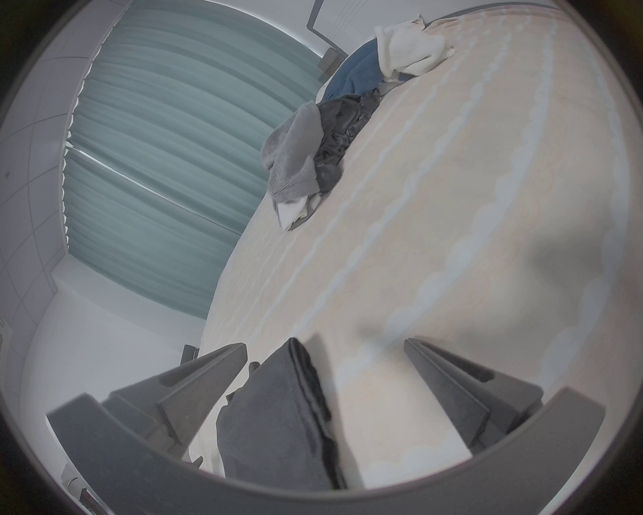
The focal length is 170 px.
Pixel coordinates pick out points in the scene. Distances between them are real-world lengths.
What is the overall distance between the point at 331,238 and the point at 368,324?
11.7cm

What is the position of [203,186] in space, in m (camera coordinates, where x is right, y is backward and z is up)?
(-1.036, -1.291, 0.626)

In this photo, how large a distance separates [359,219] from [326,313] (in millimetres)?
104

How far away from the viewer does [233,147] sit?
3.850ft

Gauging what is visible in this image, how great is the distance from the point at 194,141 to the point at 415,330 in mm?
1745

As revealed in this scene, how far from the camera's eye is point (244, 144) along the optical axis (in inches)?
46.56

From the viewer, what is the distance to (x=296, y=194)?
0.256 meters

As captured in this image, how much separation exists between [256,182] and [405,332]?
1.600m

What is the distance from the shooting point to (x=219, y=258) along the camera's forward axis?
5.731 feet

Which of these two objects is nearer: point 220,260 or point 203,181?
point 203,181

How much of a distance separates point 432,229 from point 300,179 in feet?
0.654

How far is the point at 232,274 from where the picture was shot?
835mm

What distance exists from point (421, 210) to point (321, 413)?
6.83 inches

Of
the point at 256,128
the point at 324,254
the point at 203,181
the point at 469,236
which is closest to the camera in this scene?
the point at 469,236

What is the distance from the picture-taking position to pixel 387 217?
15.0 centimetres

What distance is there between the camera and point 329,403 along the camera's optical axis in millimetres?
114

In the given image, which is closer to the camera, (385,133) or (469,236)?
(469,236)

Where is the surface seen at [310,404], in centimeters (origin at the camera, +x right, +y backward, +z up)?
(-0.8, -11.1, -11.3)

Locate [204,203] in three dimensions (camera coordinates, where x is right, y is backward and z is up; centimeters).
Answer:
(-107.1, -137.2, 50.3)

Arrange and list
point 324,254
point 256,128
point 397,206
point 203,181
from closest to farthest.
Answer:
point 397,206, point 324,254, point 256,128, point 203,181

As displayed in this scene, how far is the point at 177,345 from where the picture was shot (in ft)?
6.025

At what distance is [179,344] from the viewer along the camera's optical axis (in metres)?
1.826

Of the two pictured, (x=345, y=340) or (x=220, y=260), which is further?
(x=220, y=260)
